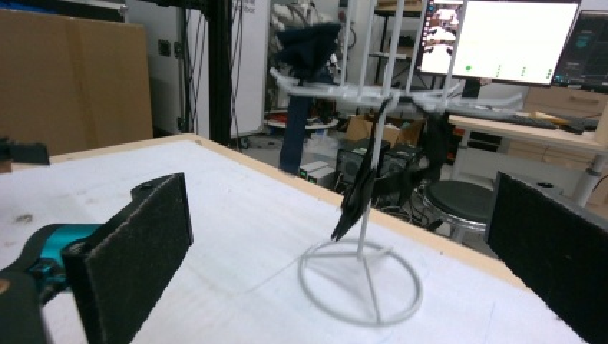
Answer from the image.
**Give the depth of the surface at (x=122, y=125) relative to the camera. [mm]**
1896 mm

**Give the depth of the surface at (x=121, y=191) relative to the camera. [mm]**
481 mm

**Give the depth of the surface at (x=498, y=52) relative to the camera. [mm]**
1463 mm

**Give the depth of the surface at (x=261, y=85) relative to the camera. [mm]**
2656 mm

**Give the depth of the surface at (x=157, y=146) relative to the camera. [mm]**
672 mm

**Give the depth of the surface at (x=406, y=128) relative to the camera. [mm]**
2563 mm

